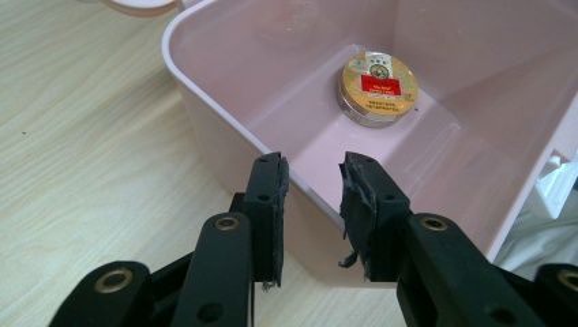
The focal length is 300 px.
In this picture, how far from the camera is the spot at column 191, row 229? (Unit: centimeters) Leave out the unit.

21.6

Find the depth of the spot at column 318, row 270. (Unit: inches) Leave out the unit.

7.5

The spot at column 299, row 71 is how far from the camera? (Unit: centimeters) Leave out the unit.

27.0

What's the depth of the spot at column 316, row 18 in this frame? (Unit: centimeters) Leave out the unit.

22.9

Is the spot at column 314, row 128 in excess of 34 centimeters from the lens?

No.

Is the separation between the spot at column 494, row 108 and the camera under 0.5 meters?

Yes.

